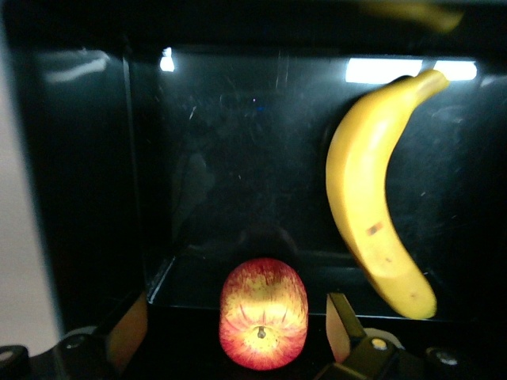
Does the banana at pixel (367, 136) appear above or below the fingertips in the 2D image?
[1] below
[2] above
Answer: 2
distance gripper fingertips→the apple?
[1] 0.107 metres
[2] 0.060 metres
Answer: 2
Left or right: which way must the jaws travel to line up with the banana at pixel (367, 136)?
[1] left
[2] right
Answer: 2
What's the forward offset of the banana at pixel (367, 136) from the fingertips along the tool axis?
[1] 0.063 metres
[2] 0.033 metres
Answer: 2
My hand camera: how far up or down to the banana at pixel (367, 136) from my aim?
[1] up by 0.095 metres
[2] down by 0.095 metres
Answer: 1
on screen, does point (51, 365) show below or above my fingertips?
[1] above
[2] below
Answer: 2
